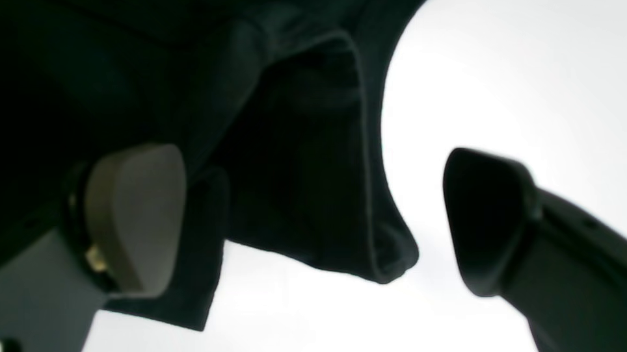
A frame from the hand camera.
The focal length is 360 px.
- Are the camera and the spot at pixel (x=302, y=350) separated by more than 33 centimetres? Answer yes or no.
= no
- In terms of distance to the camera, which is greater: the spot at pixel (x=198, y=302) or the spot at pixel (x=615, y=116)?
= spot at pixel (x=615, y=116)
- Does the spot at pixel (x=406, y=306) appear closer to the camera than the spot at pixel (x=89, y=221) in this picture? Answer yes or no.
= no
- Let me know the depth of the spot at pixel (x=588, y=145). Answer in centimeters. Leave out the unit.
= 19.0
